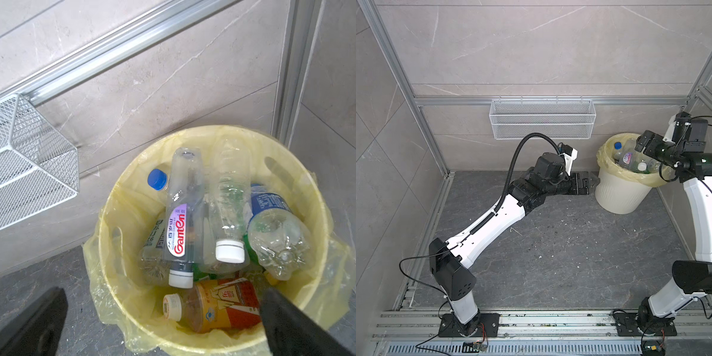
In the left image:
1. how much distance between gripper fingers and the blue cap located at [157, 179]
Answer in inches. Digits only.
10
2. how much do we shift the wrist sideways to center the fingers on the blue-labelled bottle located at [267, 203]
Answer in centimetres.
right by 13
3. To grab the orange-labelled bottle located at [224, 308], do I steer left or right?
right
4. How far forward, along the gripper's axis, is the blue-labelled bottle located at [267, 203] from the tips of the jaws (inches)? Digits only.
6
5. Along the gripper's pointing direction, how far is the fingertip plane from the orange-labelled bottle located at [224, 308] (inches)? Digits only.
4
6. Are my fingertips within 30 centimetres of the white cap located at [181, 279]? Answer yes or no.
yes
